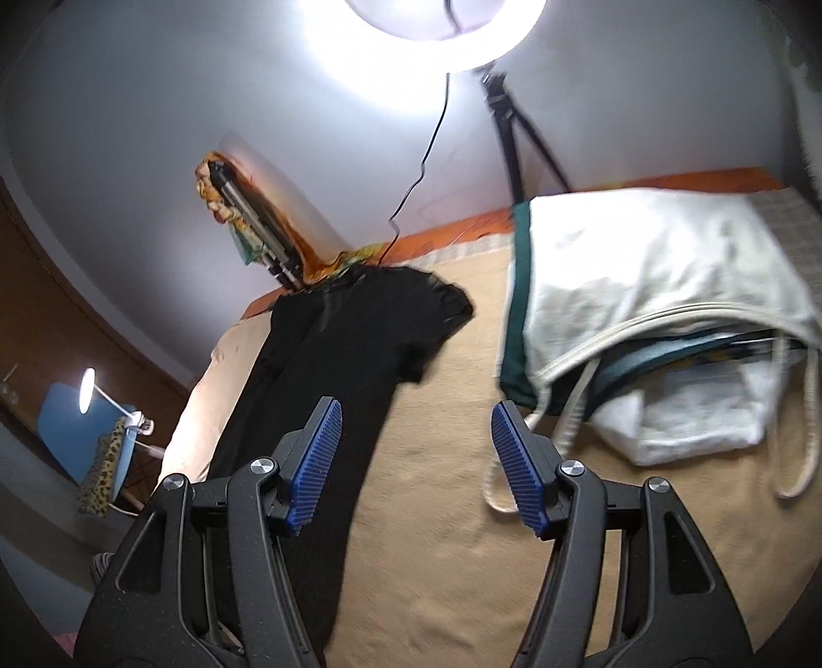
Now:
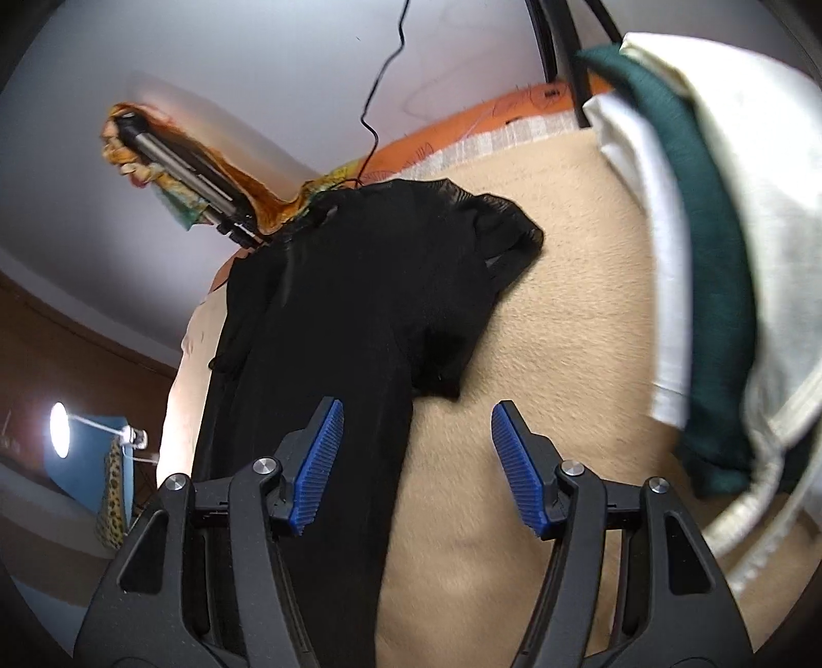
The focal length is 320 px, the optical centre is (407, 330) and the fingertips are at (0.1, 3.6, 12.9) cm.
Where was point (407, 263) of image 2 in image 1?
[406, 315]
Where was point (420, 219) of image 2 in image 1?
[413, 293]
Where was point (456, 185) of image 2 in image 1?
[438, 277]
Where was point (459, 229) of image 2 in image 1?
[433, 301]
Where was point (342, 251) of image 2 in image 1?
[368, 305]
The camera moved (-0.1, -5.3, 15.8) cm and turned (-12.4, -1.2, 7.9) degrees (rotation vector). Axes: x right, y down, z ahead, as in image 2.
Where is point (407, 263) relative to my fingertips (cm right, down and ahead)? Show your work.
Match in image 1: (406, 315)
Lens distortion: small
With the camera's turn undone = (406, 315) rotated by (12.4, 1.2, -7.9) degrees = (406, 244)
Shift in y = 244 - 263 = -19 px
Pixels from centre = 244 - 330 = -86 px
Depth = (focal length * move down - pixels from centre * move ahead) / shift = (320 * (-5.3) - (-86) * 15.8) / (-19) = (-1696 - (-1358.8)) / (-19) = -337.2 / (-19) = 17.7 cm
Right of the camera = (x - centre x) * depth / focal length = (407 - 407) * 17.7 / 320 = 0.0 cm
Down from the camera = (y - centre y) * depth / focal length = (263 - 330) * 17.7 / 320 = -3.7 cm
Offset = (right, down, depth) - fingertips = (0.0, -3.7, 17.7) - (0.1, 3.6, 12.9) = (-0.1, -7.3, 4.8) cm
Between the fingers? no
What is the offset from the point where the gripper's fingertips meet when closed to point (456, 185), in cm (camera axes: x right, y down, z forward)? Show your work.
Match in image 1: (438, 277)
Lens distortion: too large to triangulate
Depth ~ 19.7 cm
Right of the camera ~ 3.3 cm
Down from the camera ~ -9.7 cm
Offset = (right, down, depth) - fingertips = (3.3, -9.7, 19.7) - (0.1, 3.6, 12.9) = (3.2, -13.3, 6.8) cm
Between the fingers? no
